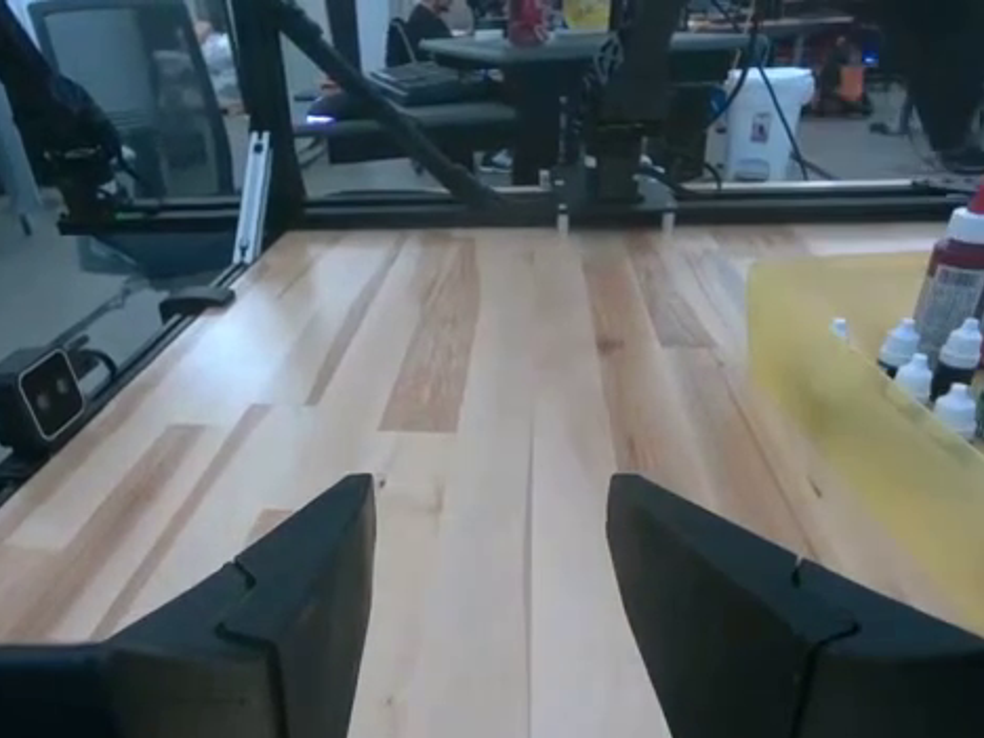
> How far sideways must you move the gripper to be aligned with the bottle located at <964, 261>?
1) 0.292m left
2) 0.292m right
2) 0.292m right
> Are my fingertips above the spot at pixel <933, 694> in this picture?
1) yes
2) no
1) yes
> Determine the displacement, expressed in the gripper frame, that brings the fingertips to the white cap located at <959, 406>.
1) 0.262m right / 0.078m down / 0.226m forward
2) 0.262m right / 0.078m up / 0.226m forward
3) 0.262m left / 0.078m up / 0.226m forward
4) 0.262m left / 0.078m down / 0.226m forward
1) 0.262m right / 0.078m down / 0.226m forward
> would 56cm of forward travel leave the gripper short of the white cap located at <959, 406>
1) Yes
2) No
2) No
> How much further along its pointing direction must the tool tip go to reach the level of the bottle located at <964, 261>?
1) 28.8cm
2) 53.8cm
1) 28.8cm
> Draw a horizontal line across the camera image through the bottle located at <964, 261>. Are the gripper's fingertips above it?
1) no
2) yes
1) no
